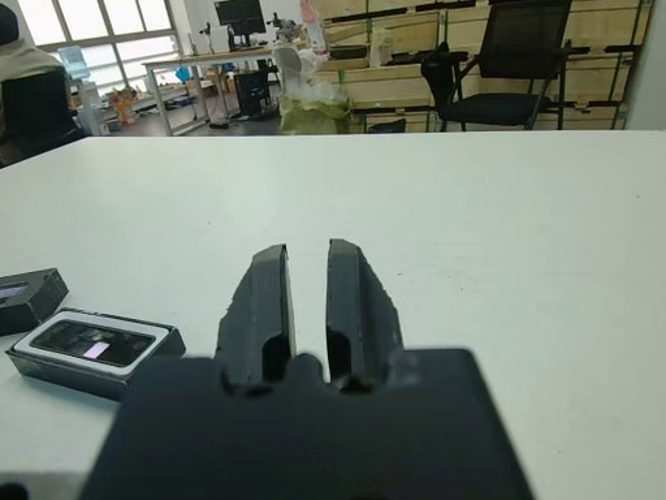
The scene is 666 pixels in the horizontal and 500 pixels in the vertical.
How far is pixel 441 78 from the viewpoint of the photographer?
2.226 meters

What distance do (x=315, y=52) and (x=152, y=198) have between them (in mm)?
2540

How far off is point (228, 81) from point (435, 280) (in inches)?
173.59

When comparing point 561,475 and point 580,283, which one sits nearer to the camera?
point 561,475

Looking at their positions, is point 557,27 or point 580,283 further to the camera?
point 557,27

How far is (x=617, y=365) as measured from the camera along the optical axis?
8.82 inches

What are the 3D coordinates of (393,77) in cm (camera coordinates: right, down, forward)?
(38.5, -110.3, 254.8)

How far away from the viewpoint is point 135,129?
3.838 metres

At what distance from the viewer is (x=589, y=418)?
0.641 ft

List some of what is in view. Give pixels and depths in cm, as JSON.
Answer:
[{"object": "monitor", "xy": [233, 13], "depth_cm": 362.5}, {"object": "person", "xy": [4, 70], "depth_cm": 169.6}, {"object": "white table", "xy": [561, 212], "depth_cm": 39.6}, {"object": "black office chair", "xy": [517, 57], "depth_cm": 216.0}]

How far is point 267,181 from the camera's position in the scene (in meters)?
0.568

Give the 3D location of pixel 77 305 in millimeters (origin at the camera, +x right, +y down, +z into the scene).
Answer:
(-222, 48, 323)

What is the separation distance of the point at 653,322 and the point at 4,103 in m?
2.311

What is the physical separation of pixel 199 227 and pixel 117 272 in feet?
0.351

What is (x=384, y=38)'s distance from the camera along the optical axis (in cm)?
266.7

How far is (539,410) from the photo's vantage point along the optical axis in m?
0.202

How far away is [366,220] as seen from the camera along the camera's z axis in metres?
0.419

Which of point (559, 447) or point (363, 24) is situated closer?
point (559, 447)
